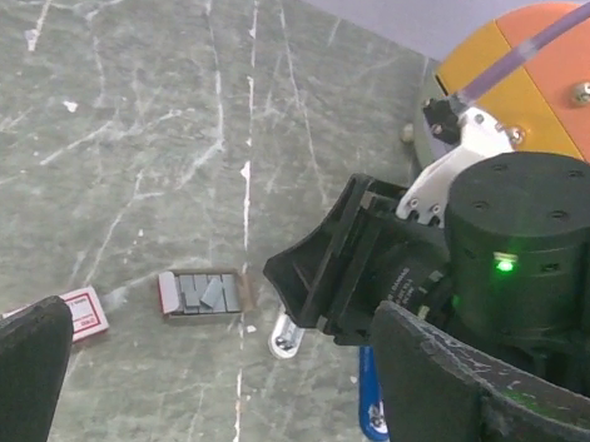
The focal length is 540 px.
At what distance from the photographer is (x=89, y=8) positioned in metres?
0.540

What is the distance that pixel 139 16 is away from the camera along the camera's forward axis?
0.568m

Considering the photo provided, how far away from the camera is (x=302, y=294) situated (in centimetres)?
35.5

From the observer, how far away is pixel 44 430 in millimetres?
122

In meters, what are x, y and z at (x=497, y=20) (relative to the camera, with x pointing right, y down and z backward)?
(0.199, -0.198, -0.565)

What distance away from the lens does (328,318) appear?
1.052 ft

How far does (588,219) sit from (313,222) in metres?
0.382

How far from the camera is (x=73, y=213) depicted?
43.9cm

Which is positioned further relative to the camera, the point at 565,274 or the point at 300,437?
the point at 300,437

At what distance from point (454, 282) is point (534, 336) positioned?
37 millimetres

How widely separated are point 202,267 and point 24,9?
301 mm

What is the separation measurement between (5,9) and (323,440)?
19.31 inches

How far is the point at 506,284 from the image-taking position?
20.9 centimetres

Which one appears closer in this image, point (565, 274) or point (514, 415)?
point (514, 415)

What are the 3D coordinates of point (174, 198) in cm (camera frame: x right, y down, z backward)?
(-11.2, -2.1, -49.6)

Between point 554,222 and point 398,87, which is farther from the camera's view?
point 398,87

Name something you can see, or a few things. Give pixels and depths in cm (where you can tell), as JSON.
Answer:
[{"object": "stapler", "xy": [372, 401]}, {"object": "staples", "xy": [203, 293], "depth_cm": 46.1}]

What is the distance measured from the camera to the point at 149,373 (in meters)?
0.415
